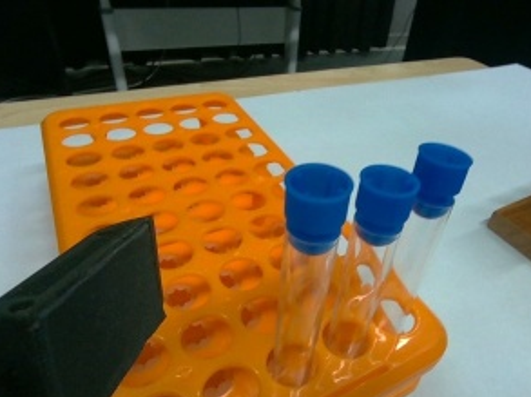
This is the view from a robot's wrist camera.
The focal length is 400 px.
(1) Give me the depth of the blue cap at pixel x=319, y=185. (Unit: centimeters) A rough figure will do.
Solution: 10 cm
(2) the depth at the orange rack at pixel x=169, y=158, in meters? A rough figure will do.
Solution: 0.22 m
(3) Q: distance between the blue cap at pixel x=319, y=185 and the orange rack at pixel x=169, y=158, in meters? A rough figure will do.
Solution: 0.15 m
